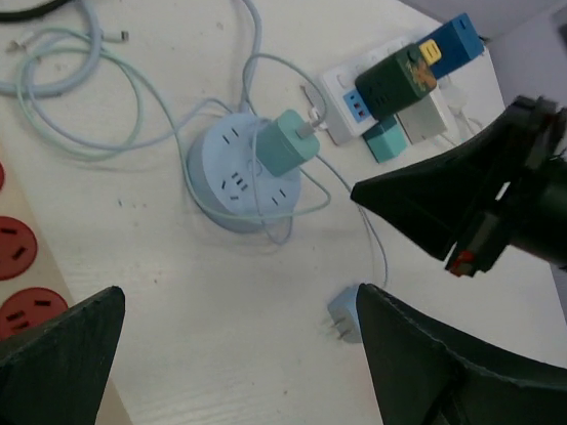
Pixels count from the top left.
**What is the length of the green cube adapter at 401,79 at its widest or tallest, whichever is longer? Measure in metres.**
Around 0.074 m, longest side.

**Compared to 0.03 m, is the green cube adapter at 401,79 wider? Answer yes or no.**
yes

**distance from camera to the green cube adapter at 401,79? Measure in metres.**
I'd estimate 0.407 m.

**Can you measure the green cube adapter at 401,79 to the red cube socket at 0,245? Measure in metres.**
~0.379 m

